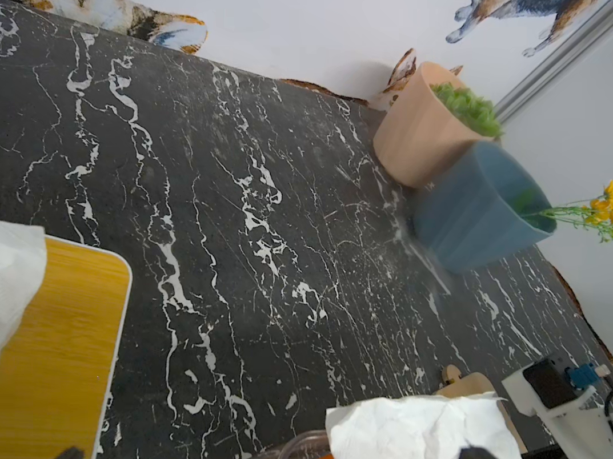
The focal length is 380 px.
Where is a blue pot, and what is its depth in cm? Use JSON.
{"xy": [469, 225], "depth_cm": 45.3}
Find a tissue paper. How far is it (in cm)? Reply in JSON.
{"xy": [397, 441], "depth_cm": 20.7}
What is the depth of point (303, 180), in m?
0.470
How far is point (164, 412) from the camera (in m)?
0.263
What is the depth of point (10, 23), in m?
0.370
